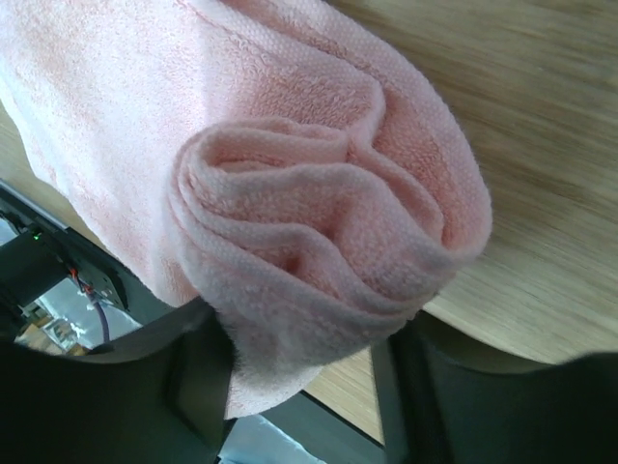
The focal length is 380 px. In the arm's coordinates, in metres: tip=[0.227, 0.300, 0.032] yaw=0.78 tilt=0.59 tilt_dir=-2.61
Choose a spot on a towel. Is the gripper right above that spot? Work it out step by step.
Towel: at (249, 149)
Where the gripper would land: (329, 247)
Gap right in the picture ≈ 0.000 m
Gap up in the picture ≈ 0.066 m
Picture right, in the arm's axes = (cos(yaw), sin(yaw)) = (cos(0.78), sin(0.78)) = (0.711, 0.703)
Picture up, in the arm's axes = (-sin(yaw), cos(yaw)) = (-0.703, 0.711)
Move = gap right × picture right + gap up × picture up = 0.000 × (0.711, 0.703) + 0.066 × (-0.703, 0.711) = (-0.046, 0.047) m
New position = tip + move = (0.227, 0.300) + (-0.046, 0.047) = (0.181, 0.347) m
Distance to move = √((-0.046)² + 0.047²) = 0.066 m
Lined up (within 0.02 m)? 0.066 ≥ 0.02, so no
